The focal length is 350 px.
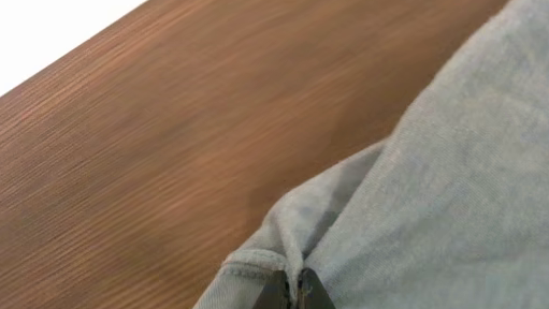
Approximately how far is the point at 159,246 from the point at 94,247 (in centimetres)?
2.8

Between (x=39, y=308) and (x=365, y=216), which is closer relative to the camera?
(x=365, y=216)

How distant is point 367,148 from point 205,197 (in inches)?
2.29

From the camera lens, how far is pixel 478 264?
86mm

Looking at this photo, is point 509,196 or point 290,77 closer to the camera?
point 509,196

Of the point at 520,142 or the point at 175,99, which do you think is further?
the point at 175,99

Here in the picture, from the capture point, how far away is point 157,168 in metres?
0.135

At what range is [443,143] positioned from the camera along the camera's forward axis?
3.94 inches

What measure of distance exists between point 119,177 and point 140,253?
32 millimetres

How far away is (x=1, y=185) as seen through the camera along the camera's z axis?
157mm

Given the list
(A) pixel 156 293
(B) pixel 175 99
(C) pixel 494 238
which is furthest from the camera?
(B) pixel 175 99

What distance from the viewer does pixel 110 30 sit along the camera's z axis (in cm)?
17.2

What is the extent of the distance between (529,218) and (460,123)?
0.032 m

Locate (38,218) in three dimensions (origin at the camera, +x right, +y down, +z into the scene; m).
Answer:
(-0.094, 0.026, 0.144)

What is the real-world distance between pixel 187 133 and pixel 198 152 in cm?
1.0

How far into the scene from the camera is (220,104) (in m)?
0.136

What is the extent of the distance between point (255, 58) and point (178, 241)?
0.245 ft

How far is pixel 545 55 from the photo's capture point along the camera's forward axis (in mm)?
99

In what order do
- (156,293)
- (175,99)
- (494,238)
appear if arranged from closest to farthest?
1. (494,238)
2. (156,293)
3. (175,99)

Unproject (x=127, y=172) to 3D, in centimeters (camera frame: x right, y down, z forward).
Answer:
(-5.7, 0.7, 13.9)

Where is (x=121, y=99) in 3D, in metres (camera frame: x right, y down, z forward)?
(-0.065, -0.023, 0.153)

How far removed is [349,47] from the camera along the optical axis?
0.419 feet

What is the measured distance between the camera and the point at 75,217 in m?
0.138
